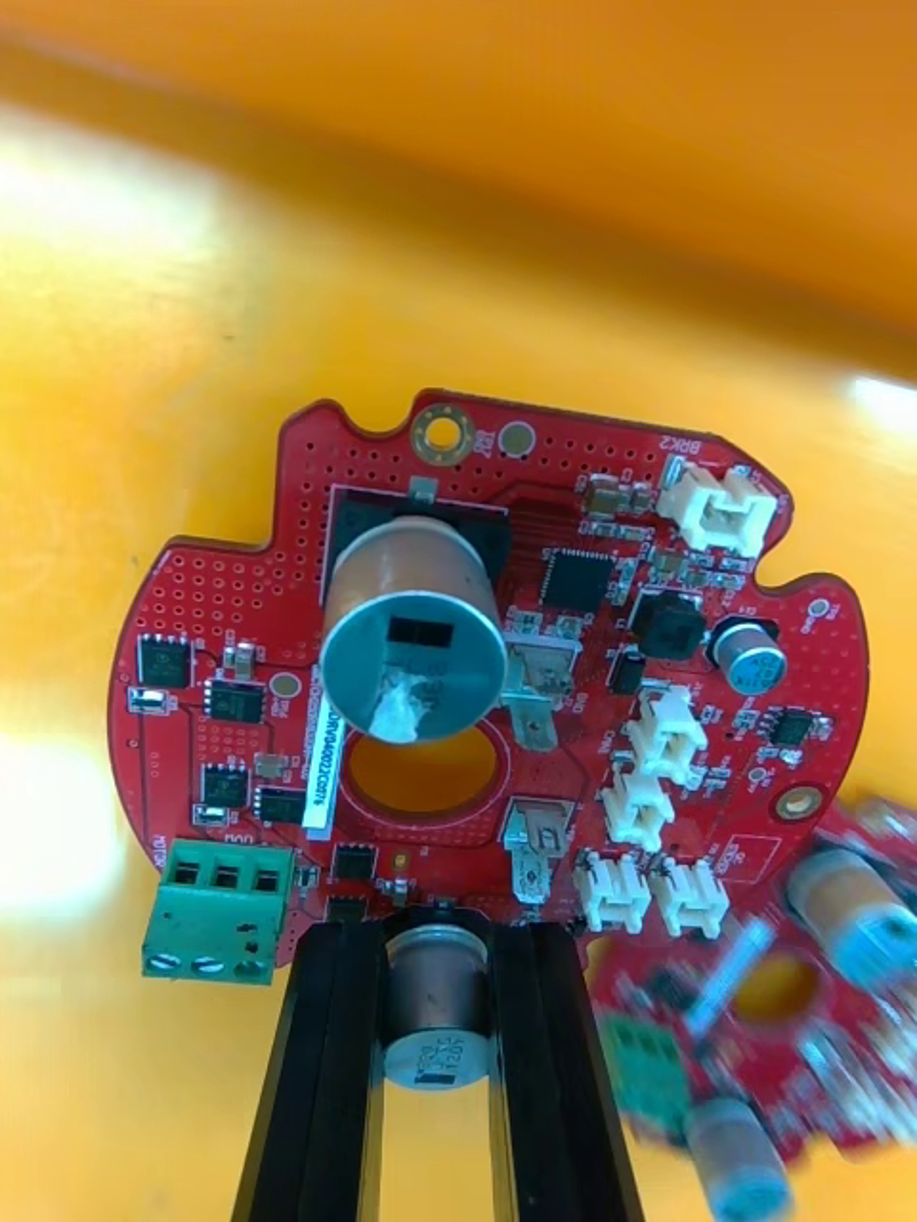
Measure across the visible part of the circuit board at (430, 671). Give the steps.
True span ≈ 10.2 cm
Edges: (110, 694), (865, 642)
Span in pixels = √((865 - 110)² + (694 - 642)²) = 757 px
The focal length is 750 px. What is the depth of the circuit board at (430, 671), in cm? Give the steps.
Distance = focal length · true span / span in pixels = 750 · 10.2 / 757 = 10.1 cm
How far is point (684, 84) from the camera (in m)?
0.090
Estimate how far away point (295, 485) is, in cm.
9.3
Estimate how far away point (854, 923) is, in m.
0.124
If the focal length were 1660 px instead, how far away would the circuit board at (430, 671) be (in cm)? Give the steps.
Distance = focal length · true span / span in pixels = 1660 · 10.2 / 757 = 22.4 cm
